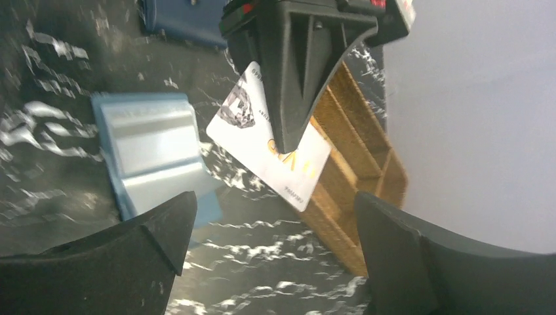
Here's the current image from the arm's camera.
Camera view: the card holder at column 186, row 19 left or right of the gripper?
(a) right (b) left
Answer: b
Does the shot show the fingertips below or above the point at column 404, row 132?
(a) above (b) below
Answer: b
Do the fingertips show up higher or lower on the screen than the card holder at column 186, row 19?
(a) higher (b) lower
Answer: b
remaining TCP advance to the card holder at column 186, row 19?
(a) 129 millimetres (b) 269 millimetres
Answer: b
